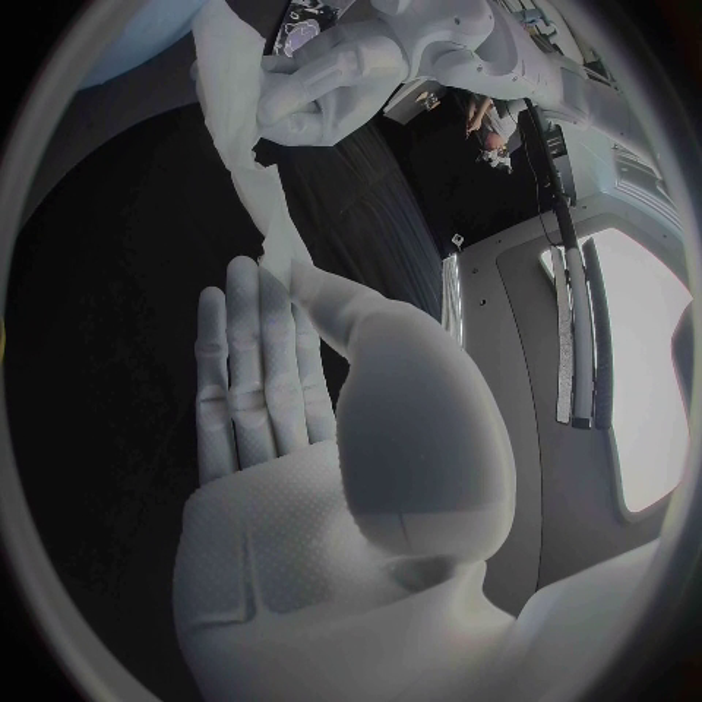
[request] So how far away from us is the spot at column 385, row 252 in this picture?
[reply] approximately 118.2cm
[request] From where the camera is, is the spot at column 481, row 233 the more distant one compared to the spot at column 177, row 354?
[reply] yes
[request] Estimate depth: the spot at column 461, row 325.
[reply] approximately 172.3cm
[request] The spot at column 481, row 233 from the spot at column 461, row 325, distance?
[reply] approximately 137.2cm
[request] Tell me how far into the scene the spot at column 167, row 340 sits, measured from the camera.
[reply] approximately 34.6cm
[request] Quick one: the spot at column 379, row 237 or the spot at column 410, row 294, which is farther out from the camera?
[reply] the spot at column 410, row 294
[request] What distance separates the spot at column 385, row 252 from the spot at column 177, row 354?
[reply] approximately 116.2cm
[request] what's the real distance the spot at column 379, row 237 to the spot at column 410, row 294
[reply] approximately 41.0cm
